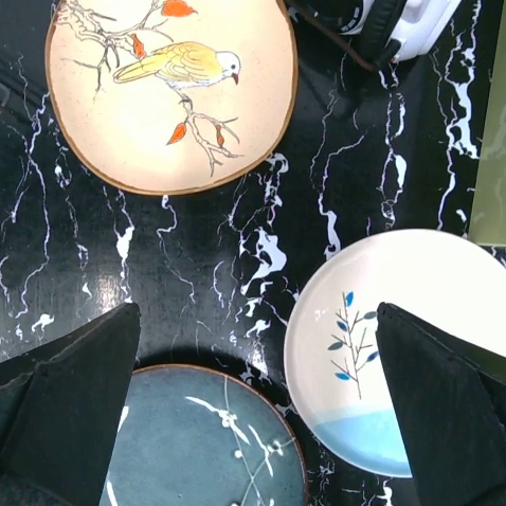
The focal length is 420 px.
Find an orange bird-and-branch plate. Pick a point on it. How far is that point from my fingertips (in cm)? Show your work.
Where the fingertips would meet: at (255, 312), depth ≈ 14.9 cm
Orange bird-and-branch plate: at (173, 92), depth ≈ 33.9 cm
Ahead = object depth - fingertip depth = 33.9 - 14.9 = 19.0 cm
Right of the fingertips ≈ -7.0 cm
Down from the fingertips ≈ -15.6 cm
Distance = √(ahead² + right² + down²) = √(19.0² + (-7.0)² + (-15.6)²) = 25.6 cm
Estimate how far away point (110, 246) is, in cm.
35.9
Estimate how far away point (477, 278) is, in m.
0.343
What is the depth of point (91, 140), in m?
0.333
